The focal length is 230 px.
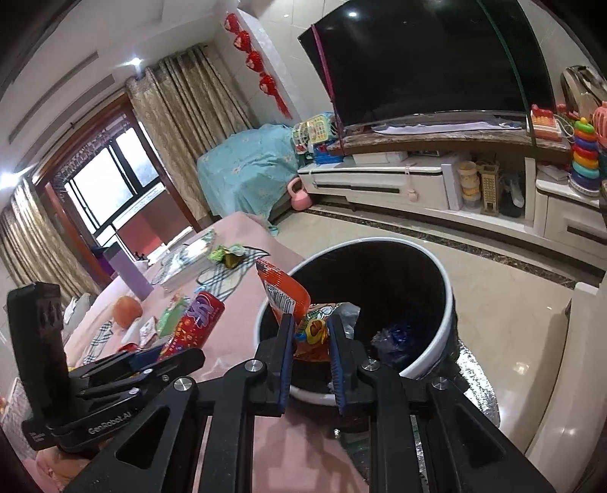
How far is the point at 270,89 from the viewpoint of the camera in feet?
5.01

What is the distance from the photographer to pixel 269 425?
0.17 m

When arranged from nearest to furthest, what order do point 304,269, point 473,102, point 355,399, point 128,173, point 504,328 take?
point 355,399
point 304,269
point 504,328
point 473,102
point 128,173

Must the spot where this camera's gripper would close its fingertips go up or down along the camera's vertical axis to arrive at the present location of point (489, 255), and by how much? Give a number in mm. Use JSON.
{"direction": "up", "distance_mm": 56}

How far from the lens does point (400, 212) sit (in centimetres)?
115.1

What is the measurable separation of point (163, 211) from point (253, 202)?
262.1 centimetres

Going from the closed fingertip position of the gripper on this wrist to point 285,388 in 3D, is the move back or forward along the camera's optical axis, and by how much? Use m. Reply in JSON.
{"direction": "back", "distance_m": 0.056}

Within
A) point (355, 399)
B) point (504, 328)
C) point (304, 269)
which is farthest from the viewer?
point (504, 328)

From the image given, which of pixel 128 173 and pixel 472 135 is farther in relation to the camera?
pixel 128 173

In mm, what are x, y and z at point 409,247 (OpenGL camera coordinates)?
(110, 14, -240)

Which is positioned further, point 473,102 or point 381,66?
point 381,66

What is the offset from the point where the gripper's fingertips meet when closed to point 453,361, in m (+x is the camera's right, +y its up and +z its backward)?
(0.118, -0.046, -0.023)

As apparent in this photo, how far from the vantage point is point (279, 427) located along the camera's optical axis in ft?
0.55

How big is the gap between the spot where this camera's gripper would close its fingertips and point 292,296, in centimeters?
2.0

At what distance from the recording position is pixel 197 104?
1.91m

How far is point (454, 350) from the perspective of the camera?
0.499ft

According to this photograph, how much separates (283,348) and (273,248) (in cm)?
39.3

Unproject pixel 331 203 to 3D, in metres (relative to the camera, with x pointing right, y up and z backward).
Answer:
(0.171, 0.416, -1.689)

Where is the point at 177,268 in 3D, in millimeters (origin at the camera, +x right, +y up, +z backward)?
(-331, -21, -527)

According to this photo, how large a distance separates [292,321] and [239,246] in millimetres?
384

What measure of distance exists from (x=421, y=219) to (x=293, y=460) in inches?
44.91

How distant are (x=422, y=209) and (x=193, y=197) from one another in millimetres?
2218

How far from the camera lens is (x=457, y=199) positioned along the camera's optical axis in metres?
0.81

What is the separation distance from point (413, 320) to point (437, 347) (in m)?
0.14

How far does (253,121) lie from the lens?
2306 mm

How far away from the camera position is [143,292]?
563mm

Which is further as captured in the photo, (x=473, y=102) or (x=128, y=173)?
(x=128, y=173)
